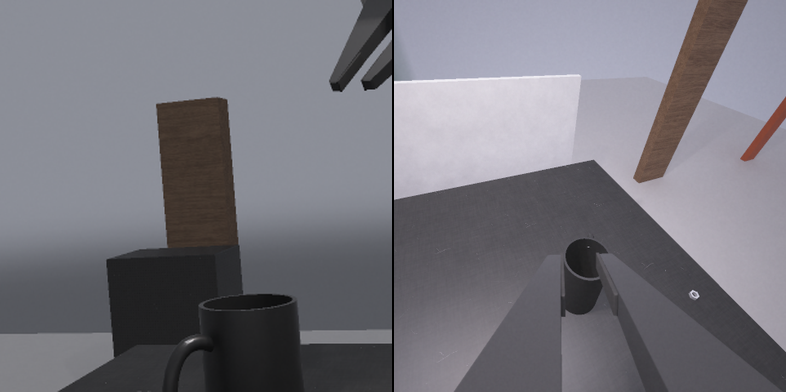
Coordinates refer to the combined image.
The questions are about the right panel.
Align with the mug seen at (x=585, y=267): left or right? right
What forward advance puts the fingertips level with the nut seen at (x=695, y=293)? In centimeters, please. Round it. 23
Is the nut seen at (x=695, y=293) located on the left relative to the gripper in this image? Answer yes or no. no
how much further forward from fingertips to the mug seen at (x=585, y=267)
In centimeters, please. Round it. 22
